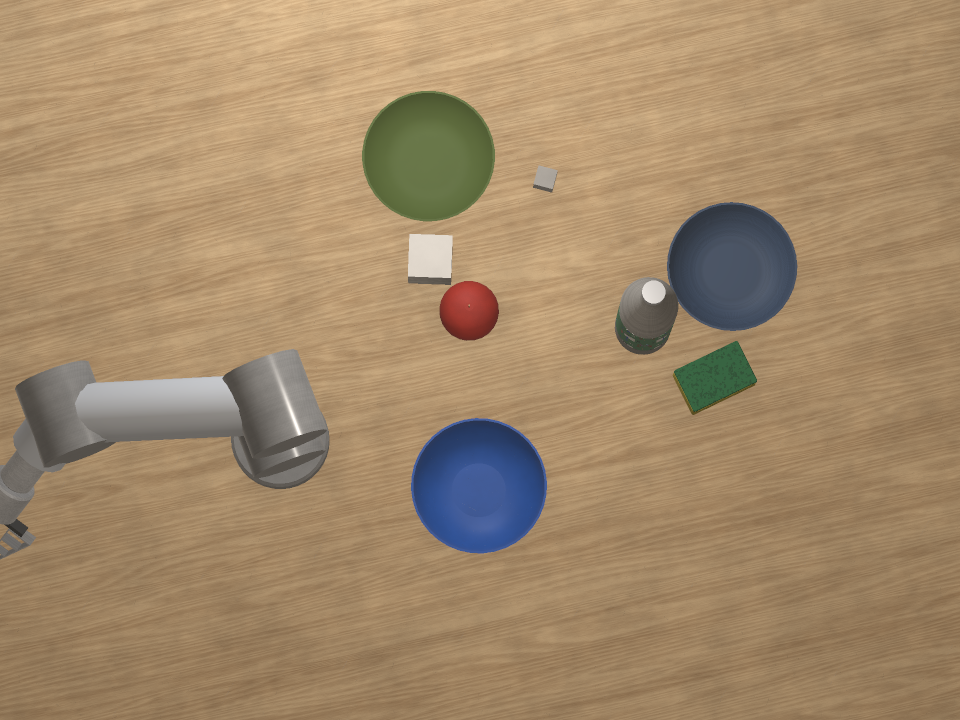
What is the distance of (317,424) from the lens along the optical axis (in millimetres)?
4852

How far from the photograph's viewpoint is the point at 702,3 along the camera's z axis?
17.479 ft

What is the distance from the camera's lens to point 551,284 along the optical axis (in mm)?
5272

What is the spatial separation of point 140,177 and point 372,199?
317 mm

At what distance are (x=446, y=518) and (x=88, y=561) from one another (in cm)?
48.4

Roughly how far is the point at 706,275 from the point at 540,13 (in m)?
0.427

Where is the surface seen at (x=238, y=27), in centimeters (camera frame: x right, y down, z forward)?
(-33.0, -45.5, 531.9)

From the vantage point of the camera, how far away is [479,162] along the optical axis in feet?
17.319

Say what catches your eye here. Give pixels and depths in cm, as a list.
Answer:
- bowl (732, 266): 527.3 cm

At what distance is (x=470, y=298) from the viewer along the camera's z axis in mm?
5195

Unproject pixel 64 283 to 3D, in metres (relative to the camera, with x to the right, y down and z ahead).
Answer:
(-0.563, -0.104, 5.268)

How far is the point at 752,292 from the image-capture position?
17.282 ft

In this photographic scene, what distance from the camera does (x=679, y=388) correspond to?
5.243m

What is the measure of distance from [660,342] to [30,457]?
0.854 meters

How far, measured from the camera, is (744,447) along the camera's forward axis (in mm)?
5242
